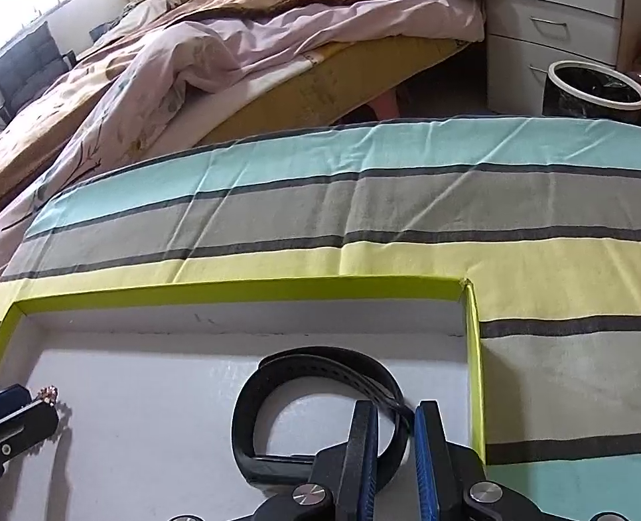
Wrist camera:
How far does the camera sit from point (x=83, y=127), in centimetres? Roughly is fine. -> 60cm.
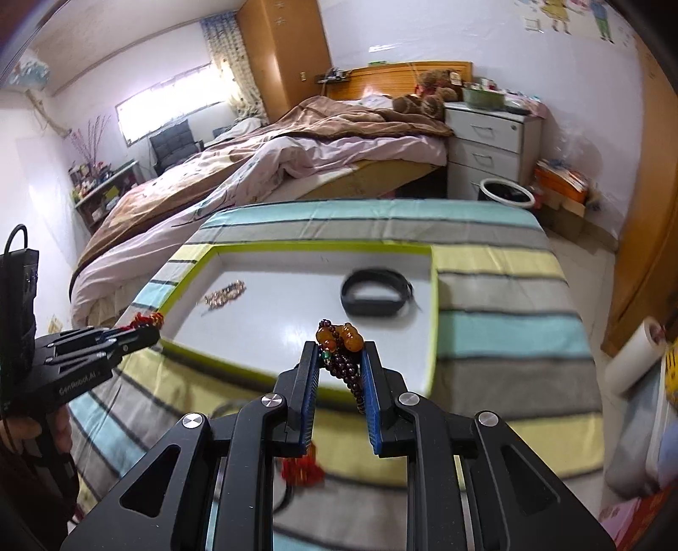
How far does the camera sit from point (x=454, y=356), in centimetres? Roughly is fine. -> 19cm.
